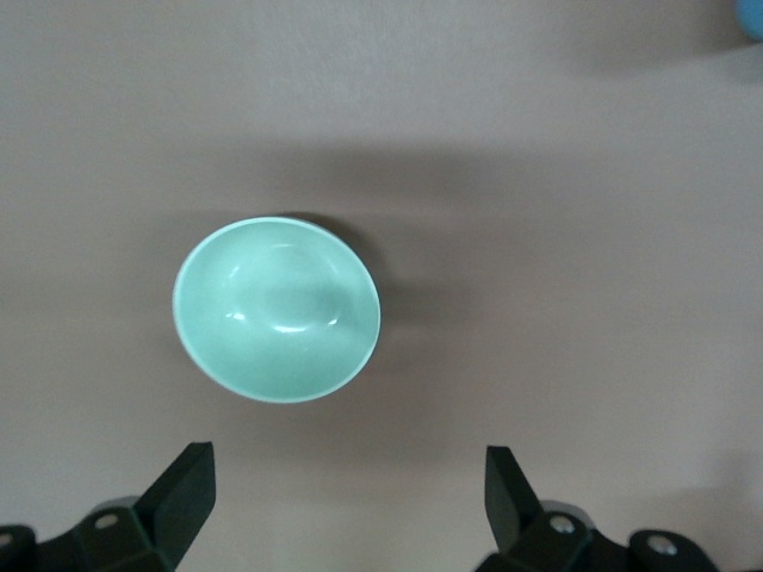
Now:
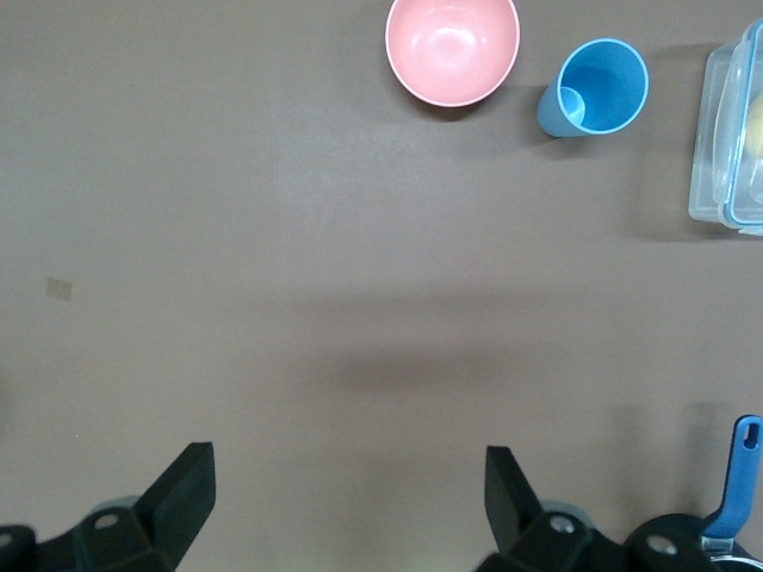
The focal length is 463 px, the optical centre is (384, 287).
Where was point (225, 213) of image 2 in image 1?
[159, 141]
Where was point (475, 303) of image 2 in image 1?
[559, 309]
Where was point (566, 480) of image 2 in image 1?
[634, 530]
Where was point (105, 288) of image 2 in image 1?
out of view
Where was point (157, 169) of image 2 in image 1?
[24, 46]
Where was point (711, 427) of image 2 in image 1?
out of view
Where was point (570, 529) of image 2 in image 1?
on the gripper
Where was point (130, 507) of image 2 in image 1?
on the gripper
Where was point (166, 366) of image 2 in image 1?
[81, 371]
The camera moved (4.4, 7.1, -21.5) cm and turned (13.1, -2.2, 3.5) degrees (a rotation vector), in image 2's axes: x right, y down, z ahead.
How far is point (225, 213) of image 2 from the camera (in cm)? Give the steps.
Match in image 1: (159, 141)
Lens distortion: small
Corrected for the turn = (159, 141) rotated by (-13.1, 2.2, -3.5) degrees = (184, 265)
Shift in y = 265 - 213 = 52 px
Pixels from centre = 265 - 287 = -22 px
Depth = (focal length * move down - pixels from centre * move ahead) / shift = (463 * 7.1 - (-22) * (-21.5)) / 52 = (3287.3 - 473) / 52 = 2814.3 / 52 = 54.1 cm
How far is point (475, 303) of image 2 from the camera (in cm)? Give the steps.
Match in image 1: (559, 309)
Lens distortion: small
Corrected for the turn = (559, 309) rotated by (-13.1, 2.2, -3.5) degrees = (591, 407)
Shift in x = 591 - 475 = 116 px
Pixels from centre = 591 - 384 = 207 px
Depth = (focal length * move right - pixels from centre * move ahead) / shift = (463 * 4.4 - 207 * (-21.5)) / 116 = (2037.2 - (-4450.5)) / 116 = 6487.7 / 116 = 55.9 cm
